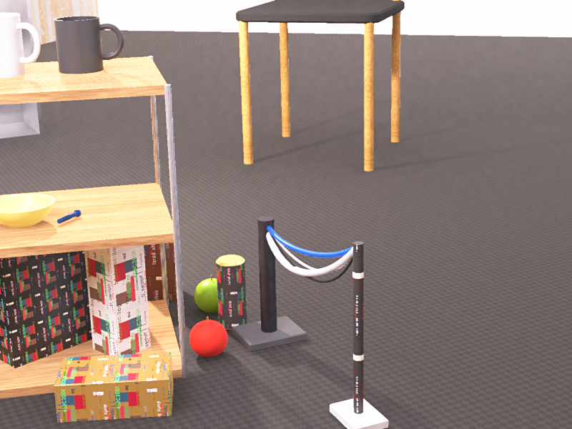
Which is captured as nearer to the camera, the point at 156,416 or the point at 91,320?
the point at 156,416

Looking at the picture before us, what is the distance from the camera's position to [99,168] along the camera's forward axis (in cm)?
299.5

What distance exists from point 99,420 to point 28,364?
23.0cm

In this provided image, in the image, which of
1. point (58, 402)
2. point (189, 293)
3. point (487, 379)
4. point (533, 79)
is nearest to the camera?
point (58, 402)

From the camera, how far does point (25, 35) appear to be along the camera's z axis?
11.116 ft

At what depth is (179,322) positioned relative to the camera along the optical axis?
160.6cm

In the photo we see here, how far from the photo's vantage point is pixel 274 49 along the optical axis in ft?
17.818

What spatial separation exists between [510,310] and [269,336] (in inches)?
18.85

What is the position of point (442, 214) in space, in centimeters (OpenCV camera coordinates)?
(39.6, 0.1, 246.4)

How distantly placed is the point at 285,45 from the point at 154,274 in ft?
4.944

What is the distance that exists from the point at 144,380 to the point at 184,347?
0.139 meters

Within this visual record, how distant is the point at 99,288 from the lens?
1.660 metres

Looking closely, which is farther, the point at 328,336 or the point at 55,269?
the point at 328,336

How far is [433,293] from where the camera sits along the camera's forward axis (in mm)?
1967

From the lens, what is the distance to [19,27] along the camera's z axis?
159.4cm

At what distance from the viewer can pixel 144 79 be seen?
1.550 meters

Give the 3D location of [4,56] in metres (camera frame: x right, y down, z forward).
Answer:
(-0.457, -0.256, 1.587)
